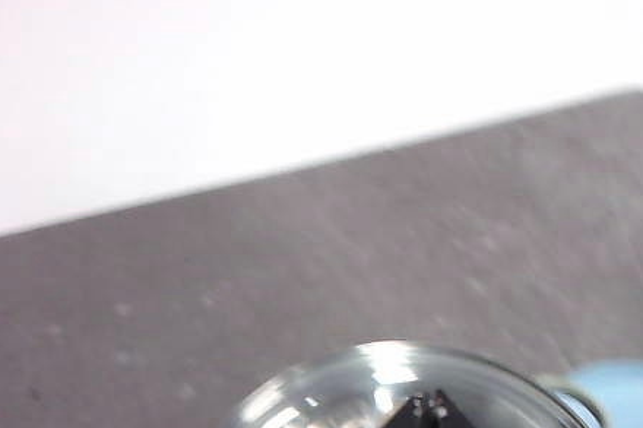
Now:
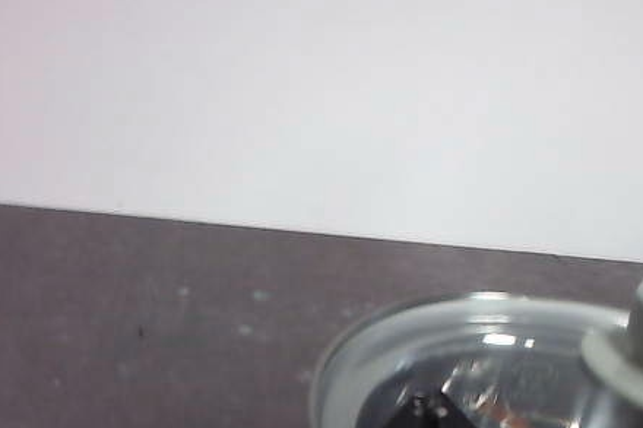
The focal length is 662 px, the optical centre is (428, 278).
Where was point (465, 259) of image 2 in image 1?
[304, 186]
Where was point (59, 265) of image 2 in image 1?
out of view
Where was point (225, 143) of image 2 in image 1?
[33, 152]
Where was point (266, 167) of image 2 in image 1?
[83, 160]
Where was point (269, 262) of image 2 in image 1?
[121, 261]
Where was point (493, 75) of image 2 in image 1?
[278, 7]
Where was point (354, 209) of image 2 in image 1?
[184, 169]
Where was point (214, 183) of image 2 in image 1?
[36, 190]
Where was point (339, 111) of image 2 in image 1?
[136, 87]
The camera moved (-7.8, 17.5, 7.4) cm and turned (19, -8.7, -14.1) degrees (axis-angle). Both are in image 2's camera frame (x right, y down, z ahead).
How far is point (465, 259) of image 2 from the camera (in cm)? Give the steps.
Same point in image 1: (304, 186)
Lens distortion: small
Without the rotation = (304, 186) rotated by (-19, 8.7, 14.1) degrees = (404, 391)
Parallax in y = 391 - 259 = 132 px
Pixels from centre = 391 - 278 = 113 px
Depth = (focal length * move down - pixels from centre * move ahead) / parallax = (662 * 17.5 - 113 * 7.4) / 132 = (11585 - 836.2) / 132 = 10748.8 / 132 = 81.4 cm
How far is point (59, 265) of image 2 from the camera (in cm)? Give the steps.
Same point in image 1: out of view, so can't triangulate
Estimated depth ~ 57.4 cm
